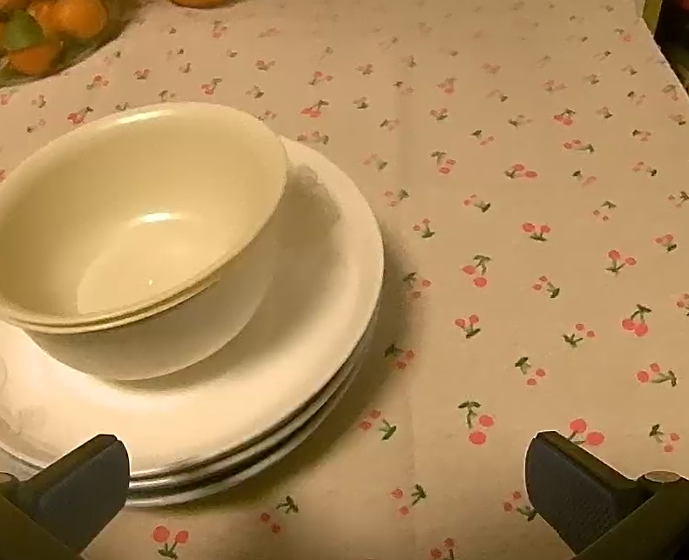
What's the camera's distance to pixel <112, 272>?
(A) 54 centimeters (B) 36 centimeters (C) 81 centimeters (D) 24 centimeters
(D)

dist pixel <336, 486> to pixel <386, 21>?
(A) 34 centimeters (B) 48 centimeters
(A)

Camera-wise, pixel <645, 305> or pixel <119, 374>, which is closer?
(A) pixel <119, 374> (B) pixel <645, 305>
(A)

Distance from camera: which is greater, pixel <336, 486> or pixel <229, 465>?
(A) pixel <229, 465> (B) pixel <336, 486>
(B)

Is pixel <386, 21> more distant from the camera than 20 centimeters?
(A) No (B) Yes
(B)

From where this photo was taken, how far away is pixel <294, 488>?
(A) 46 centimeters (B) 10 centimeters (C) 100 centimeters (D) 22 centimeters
(D)

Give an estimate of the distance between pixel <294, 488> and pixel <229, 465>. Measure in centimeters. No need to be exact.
4 centimeters.

